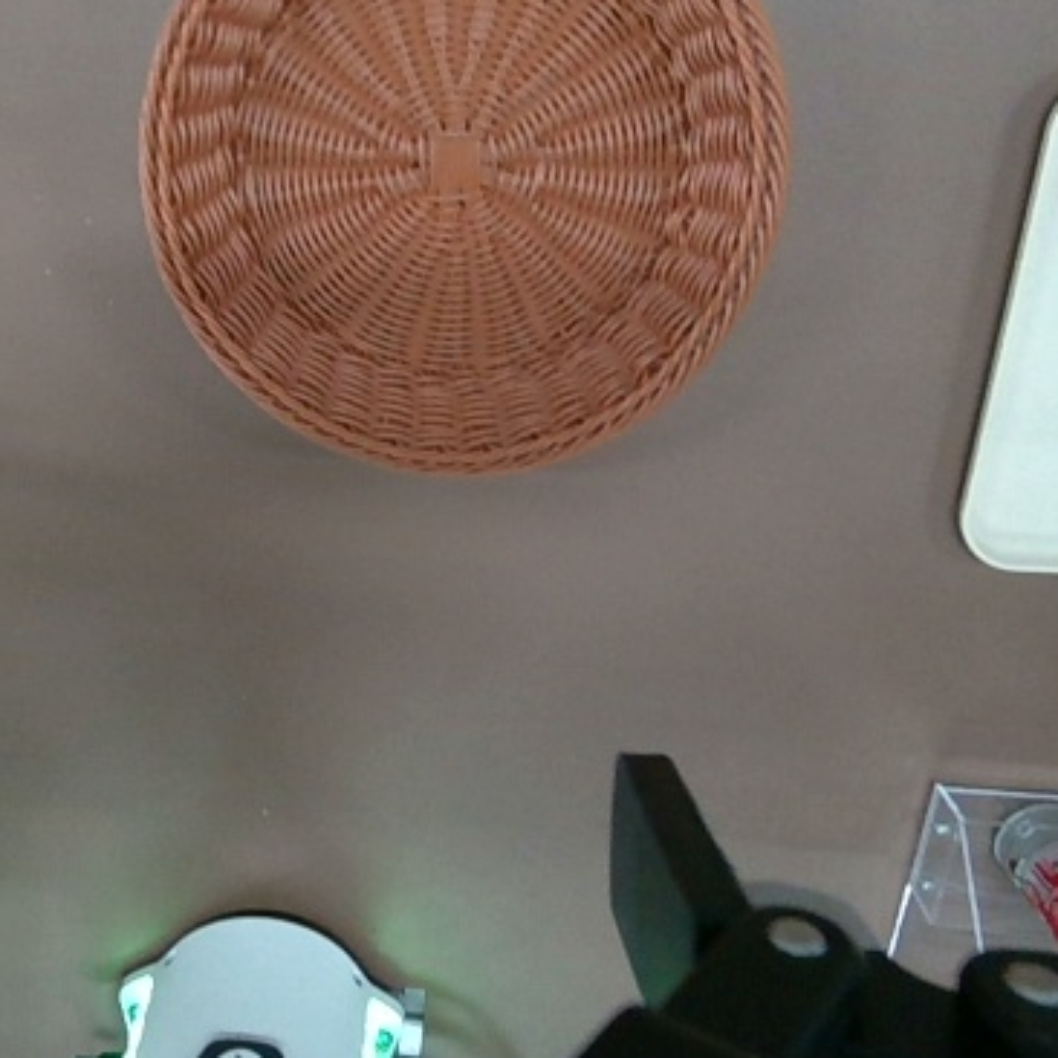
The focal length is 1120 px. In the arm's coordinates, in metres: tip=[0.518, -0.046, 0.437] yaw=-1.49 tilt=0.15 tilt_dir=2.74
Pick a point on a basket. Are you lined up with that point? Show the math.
Basket: at (466, 99)
Spot straight below the gripper: (404, 266)
Gap right in the picture ≈ 0.030 m
Gap up in the picture ≈ 0.081 m
Picture right, in the arm's axes = (cos(yaw), sin(yaw)) = (cos(-1.49), sin(-1.49)) = (0.081, -0.997)
Picture up, in the arm's axes = (-sin(yaw), cos(yaw)) = (0.997, 0.081)
Move = gap right * picture right + gap up * picture up = 0.030 * (0.081, -0.997) + 0.081 * (0.997, 0.081) = (0.083, -0.023) m
Target = tip + move = (0.518, -0.046) + (0.083, -0.023) = (0.601, -0.069) m
Distance to move = sqrt(0.083^2 + (-0.023)^2) = 0.086 m
Lined up (within 0.02 m)? 0.086 >= 0.02, so no
